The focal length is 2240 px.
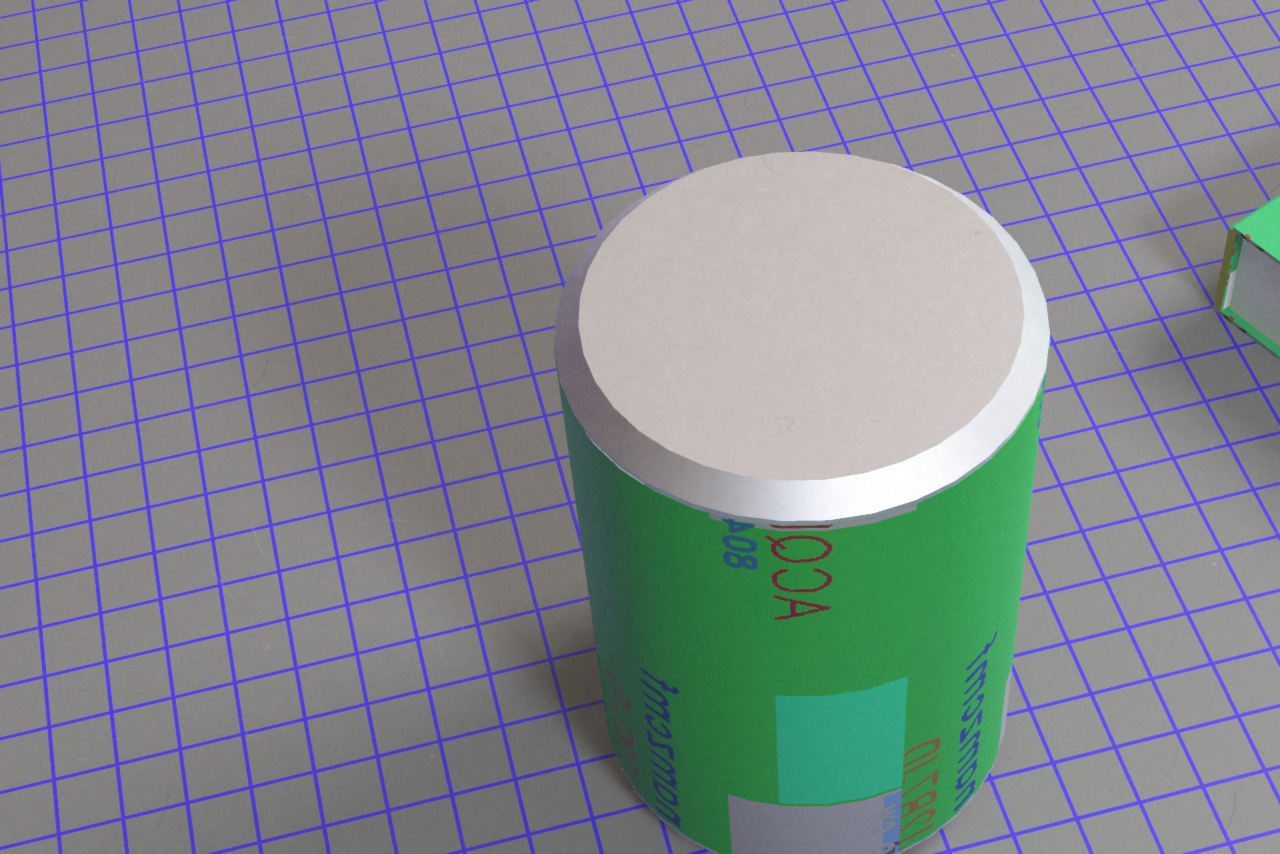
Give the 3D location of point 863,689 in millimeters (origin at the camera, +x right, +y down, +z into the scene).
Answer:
(35, 41, 348)

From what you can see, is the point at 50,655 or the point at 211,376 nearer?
the point at 50,655

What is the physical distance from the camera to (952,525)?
0.324 m

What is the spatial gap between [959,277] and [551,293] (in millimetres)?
168

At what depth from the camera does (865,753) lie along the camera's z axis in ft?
1.189

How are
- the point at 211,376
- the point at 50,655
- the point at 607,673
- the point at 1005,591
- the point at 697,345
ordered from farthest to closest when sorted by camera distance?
1. the point at 211,376
2. the point at 50,655
3. the point at 607,673
4. the point at 1005,591
5. the point at 697,345

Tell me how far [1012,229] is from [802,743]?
17.2 centimetres

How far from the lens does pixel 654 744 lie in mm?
379

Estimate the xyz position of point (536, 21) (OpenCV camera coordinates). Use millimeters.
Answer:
(-25, -99, 546)

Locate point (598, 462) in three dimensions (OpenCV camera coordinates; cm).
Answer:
(-0.6, 0.5, 32.8)

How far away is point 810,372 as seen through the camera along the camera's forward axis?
325 millimetres

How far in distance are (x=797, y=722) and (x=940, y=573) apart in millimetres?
39

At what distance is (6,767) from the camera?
421 millimetres

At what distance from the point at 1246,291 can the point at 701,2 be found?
157 mm

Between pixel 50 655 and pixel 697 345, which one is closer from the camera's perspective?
pixel 697 345

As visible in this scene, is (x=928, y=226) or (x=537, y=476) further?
(x=537, y=476)

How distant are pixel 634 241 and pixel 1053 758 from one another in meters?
0.133

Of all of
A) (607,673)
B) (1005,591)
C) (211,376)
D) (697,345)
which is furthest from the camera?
(211,376)

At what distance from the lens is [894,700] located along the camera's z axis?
0.353 metres

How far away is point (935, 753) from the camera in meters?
0.372

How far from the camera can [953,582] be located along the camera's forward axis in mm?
336

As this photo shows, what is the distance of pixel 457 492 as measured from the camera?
455 millimetres

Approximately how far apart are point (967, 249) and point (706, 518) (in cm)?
6.0
